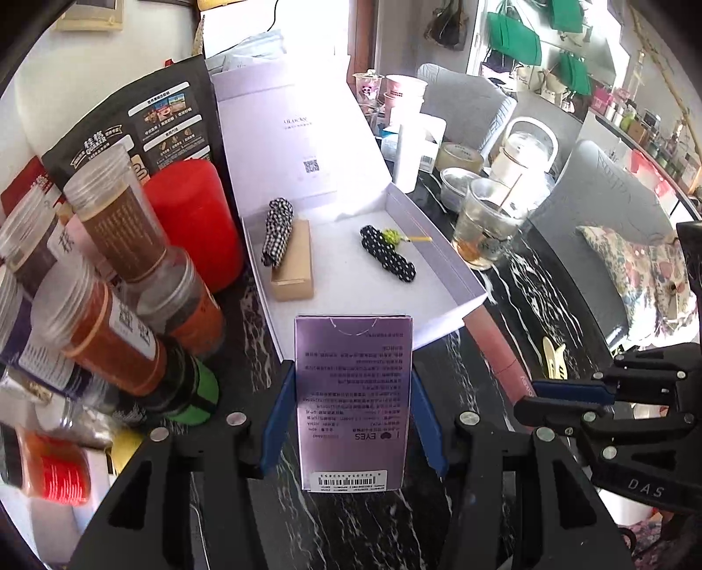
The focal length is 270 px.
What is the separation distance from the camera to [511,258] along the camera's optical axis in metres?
0.38

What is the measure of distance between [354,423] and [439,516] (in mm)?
196

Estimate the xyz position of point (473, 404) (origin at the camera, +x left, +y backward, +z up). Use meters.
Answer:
(-0.134, -0.253, -0.116)

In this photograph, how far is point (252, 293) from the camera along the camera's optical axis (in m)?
0.32

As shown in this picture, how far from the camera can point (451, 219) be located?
16.47 inches

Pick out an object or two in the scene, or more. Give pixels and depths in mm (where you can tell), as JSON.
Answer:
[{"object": "purple box", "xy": [354, 401], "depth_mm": 110}, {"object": "jars", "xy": [109, 340]}]

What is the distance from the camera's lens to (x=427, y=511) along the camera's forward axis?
0.623ft

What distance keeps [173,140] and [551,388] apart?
442 millimetres

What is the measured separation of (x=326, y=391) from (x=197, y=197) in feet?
0.73

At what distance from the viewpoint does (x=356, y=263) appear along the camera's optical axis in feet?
1.14

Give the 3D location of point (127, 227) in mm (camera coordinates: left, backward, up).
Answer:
(162, -142, 51)

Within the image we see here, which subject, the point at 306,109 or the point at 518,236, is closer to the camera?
the point at 306,109

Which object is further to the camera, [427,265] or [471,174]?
[471,174]

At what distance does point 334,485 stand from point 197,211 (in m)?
0.25

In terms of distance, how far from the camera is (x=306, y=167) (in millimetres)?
337

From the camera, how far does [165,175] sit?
0.718 ft

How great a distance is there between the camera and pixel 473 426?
7.1 cm

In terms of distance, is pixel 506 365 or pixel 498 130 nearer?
pixel 506 365
